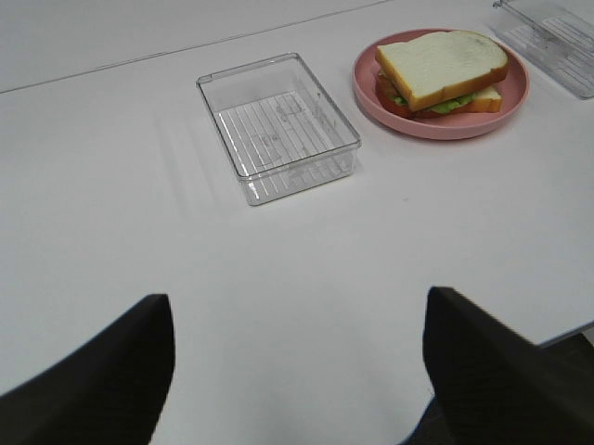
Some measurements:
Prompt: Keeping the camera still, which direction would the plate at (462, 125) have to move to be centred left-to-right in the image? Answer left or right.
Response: left

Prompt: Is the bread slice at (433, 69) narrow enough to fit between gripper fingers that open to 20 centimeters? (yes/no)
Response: yes

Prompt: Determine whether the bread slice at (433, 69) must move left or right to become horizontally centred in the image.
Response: left

